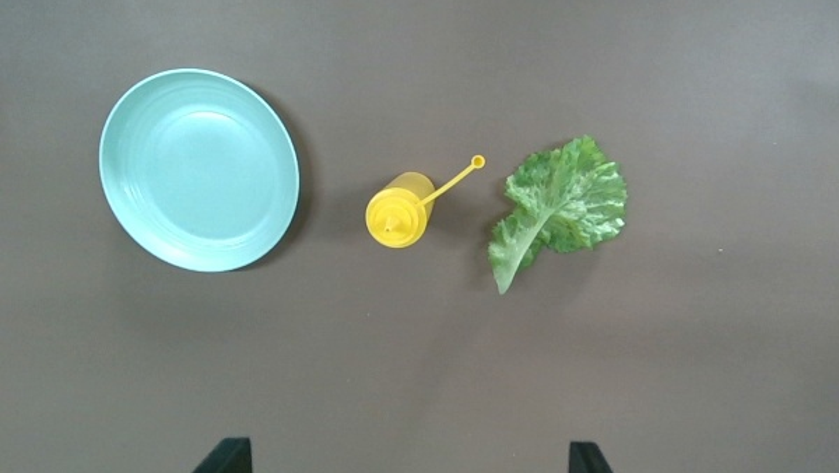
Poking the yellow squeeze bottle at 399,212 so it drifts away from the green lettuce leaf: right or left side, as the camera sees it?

right

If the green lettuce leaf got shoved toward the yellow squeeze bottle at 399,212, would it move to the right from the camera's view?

no

